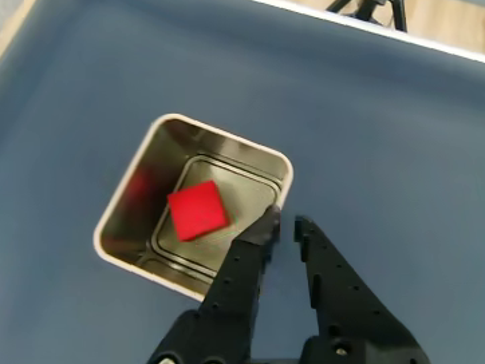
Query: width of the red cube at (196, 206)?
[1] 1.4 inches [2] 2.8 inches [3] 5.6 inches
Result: [1]
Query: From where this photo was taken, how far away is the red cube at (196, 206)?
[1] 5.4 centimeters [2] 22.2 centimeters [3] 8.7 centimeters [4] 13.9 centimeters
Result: [2]
